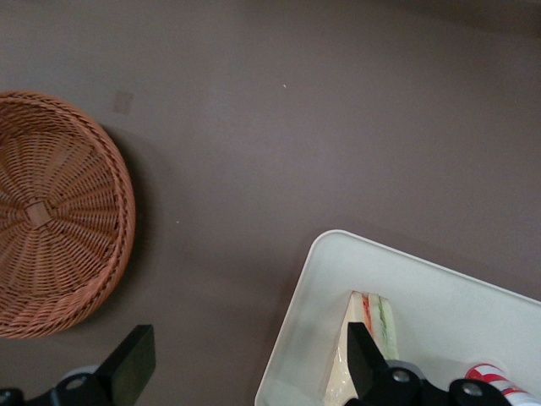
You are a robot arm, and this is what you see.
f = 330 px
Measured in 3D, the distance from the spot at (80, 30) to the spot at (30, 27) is 72 millimeters.
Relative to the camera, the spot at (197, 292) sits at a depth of 425 millimeters.
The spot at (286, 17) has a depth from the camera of 418 millimeters.
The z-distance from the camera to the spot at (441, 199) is 400 millimeters.
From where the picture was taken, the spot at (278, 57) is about 419 millimeters away.
